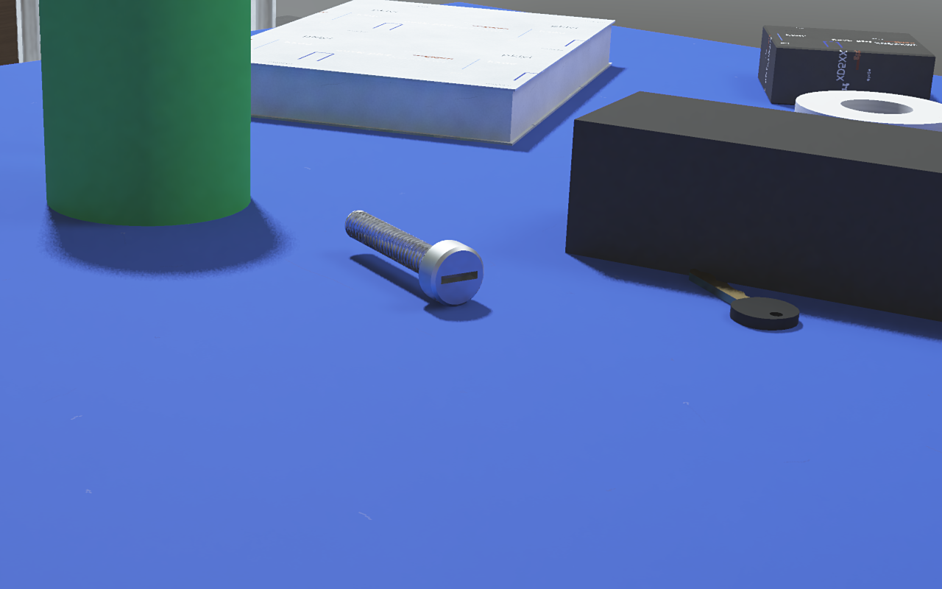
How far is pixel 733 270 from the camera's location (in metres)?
0.514

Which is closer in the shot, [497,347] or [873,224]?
[497,347]

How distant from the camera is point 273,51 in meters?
0.740

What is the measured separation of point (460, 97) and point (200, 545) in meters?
0.391

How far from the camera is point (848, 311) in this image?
1.621 ft

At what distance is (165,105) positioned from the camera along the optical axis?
0.535 meters

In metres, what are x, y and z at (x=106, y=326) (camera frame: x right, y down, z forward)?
(-0.103, 0.009, 0.450)

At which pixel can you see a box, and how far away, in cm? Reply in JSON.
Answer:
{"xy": [842, 62], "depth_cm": 79.5}

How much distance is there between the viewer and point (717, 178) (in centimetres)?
50.8

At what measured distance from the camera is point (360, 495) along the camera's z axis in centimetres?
35.4

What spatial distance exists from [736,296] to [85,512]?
22.9cm

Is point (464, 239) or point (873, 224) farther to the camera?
point (464, 239)

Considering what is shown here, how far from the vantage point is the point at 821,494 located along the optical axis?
366 mm

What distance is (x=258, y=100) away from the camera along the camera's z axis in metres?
0.718

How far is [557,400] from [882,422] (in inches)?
3.29

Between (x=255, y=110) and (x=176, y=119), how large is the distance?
183 millimetres

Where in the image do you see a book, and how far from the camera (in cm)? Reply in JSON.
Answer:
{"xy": [425, 68], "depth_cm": 71.7}

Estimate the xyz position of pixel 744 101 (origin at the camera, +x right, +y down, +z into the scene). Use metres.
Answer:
(0.139, -0.098, 0.808)

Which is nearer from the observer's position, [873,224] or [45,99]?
[873,224]
